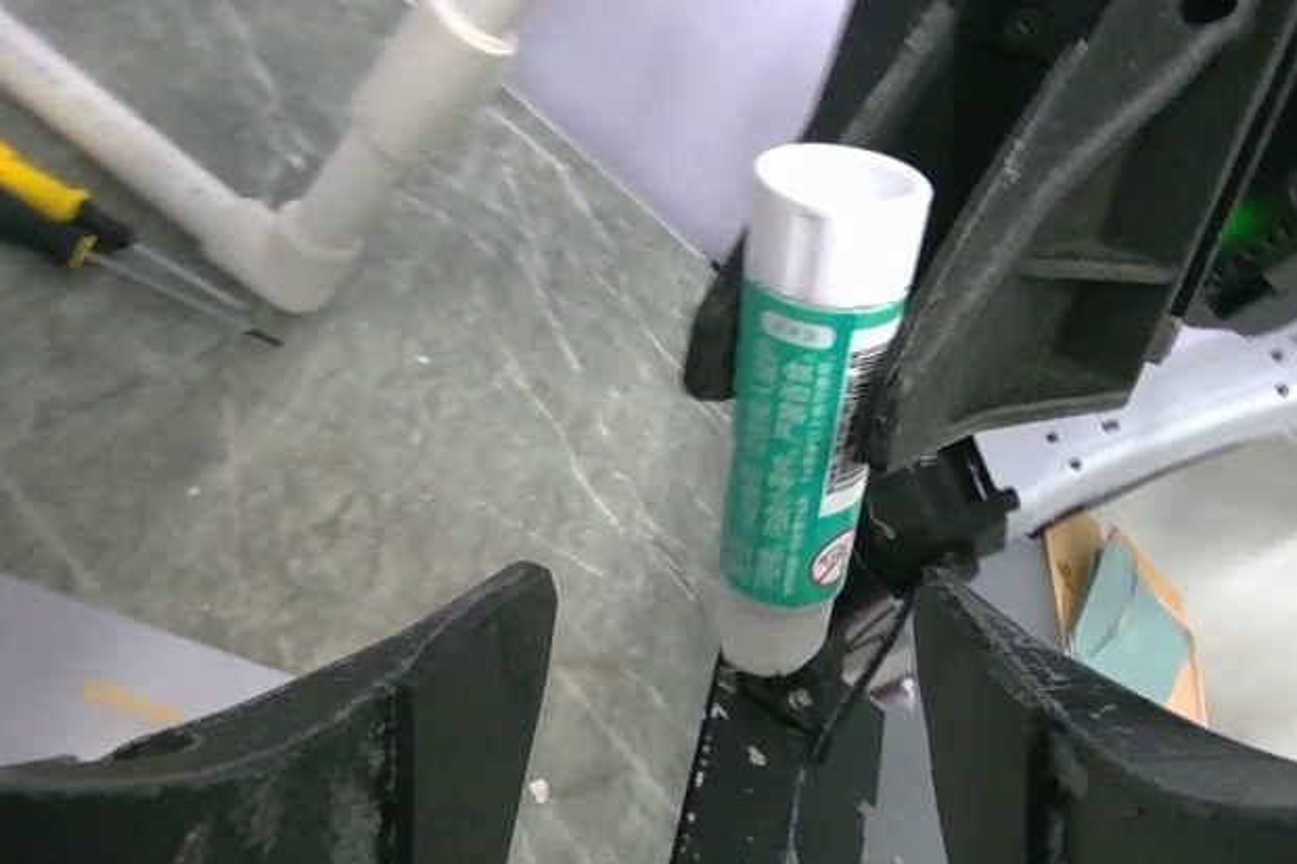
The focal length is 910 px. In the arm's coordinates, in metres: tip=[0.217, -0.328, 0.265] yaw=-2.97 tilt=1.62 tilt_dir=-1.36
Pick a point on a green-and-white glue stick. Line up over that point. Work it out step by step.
Green-and-white glue stick: pixel (839, 208)
Spot straight below the gripper: (730, 580)
Gap right in the image ≈ -0.038 m, ignoring height (the point only appears right of the landing spot because of the viewpoint)
Gap up in the image ≈ -0.007 m, ignoring height (the point only appears above the landing spot because of the viewpoint)
Image right, in the arm's axes = (cos(yaw), sin(yaw)) = (cos(-2.97), sin(-2.97)) = (-0.985, -0.171)
Image up, in the arm's axes = (-sin(yaw), cos(yaw)) = (0.171, -0.985)
Move = gap right × image right + gap up × image up = -0.038 × (-0.985, -0.171) + (-0.007) × (0.171, -0.985) = (0.036, 0.013) m
Target = tip + move = (0.217, -0.328) + (0.036, 0.013) = (0.253, -0.315) m
Distance to move = √(0.036² + 0.013²) = 0.038 m
Lined up before moving (within 0.02 m)? 0.038 ≥ 0.02, so no
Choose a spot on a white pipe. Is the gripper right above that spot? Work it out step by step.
White pipe: pixel (285, 249)
Spot straight below the gripper: (730, 580)
Gap right in the image ≈ -0.091 m
Gap up in the image ≈ 0.235 m
Image right, in the arm's axes = (cos(yaw), sin(yaw)) = (cos(-2.97), sin(-2.97)) = (-0.985, -0.171)
Image up, in the arm's axes = (-sin(yaw), cos(yaw)) = (0.171, -0.985)
Move = gap right × image right + gap up × image up = -0.091 × (-0.985, -0.171) + 0.235 × (0.171, -0.985) = (0.130, -0.216) m
Target = tip + move = (0.217, -0.328) + (0.130, -0.216) = (0.347, -0.544) m
Distance to move = √(0.130² + (-0.216)²) = 0.252 m
Lined up (within 0.02 m)? 0.252 ≥ 0.02, so no
